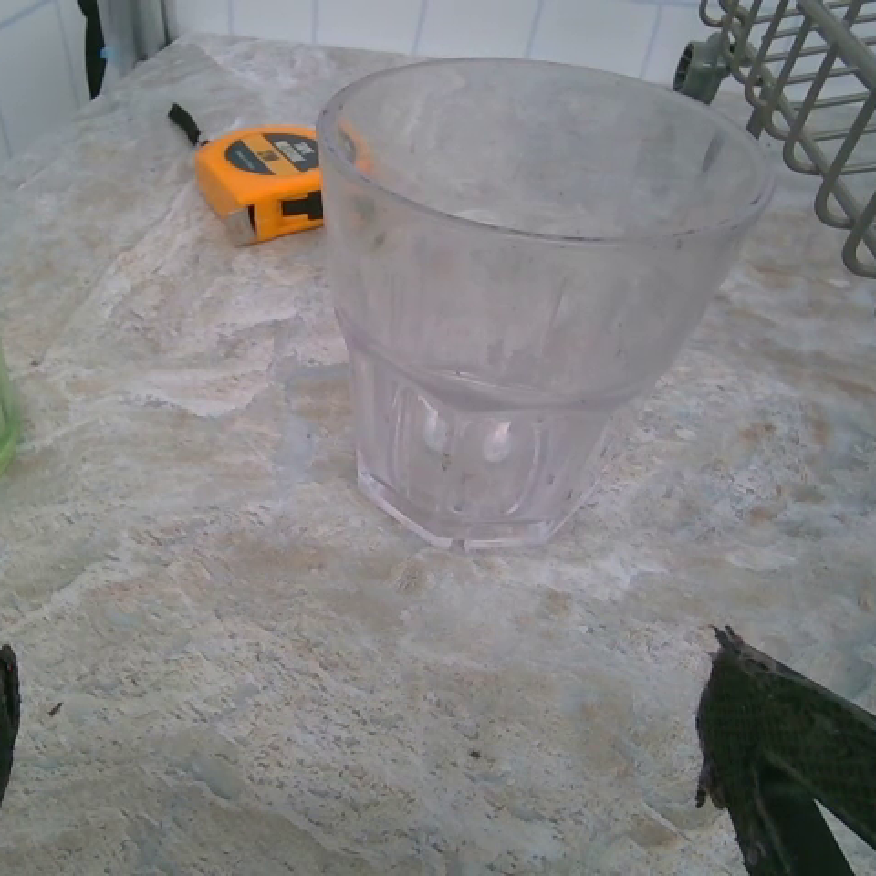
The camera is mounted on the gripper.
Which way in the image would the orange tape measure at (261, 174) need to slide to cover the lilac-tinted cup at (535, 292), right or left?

Right

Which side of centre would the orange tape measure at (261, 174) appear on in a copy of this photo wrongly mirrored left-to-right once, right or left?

Right

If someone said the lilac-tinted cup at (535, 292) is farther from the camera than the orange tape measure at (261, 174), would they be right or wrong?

Wrong

